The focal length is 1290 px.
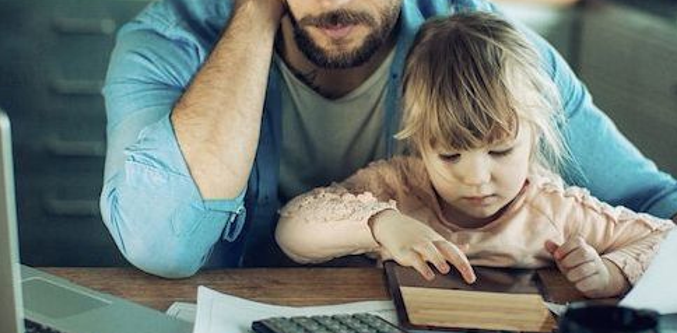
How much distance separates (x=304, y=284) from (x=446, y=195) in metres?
0.32

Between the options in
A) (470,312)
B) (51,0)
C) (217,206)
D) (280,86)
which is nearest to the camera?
(470,312)

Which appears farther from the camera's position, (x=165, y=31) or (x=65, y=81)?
(x=65, y=81)

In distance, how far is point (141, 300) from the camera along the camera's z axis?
129 centimetres

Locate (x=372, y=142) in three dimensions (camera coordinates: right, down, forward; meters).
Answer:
(0.05, -0.04, 1.87)

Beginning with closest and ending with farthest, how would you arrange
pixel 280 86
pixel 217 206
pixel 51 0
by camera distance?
pixel 217 206 < pixel 280 86 < pixel 51 0

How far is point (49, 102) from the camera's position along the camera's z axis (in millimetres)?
3164

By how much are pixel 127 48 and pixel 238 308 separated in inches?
21.7

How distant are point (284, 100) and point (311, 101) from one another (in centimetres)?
4

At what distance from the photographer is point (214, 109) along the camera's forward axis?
1565 mm

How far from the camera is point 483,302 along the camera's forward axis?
51.0 inches

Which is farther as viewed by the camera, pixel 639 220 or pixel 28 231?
pixel 28 231

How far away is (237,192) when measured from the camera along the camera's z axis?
61.3 inches

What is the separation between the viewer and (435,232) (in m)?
1.45

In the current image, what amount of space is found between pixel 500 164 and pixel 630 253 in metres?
0.21

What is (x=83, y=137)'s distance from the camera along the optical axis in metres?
3.22

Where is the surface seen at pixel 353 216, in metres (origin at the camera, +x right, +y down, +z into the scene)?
(0.02, 0.06, 1.52)

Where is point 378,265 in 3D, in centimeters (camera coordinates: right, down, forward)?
(5, 11, 148)

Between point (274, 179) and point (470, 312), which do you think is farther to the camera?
point (274, 179)

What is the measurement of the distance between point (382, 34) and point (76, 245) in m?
1.67

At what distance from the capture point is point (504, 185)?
1.59 meters

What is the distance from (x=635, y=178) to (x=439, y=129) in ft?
1.07

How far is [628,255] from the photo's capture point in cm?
146
